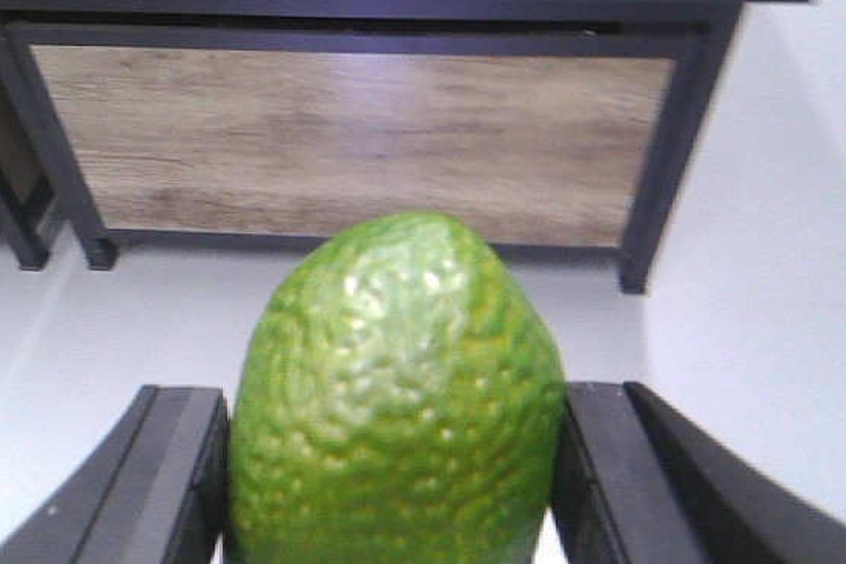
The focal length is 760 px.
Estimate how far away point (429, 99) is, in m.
1.142
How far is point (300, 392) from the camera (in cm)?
10.2
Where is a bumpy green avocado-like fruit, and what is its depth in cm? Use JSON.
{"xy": [398, 411], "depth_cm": 9.8}
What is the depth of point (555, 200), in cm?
127.8
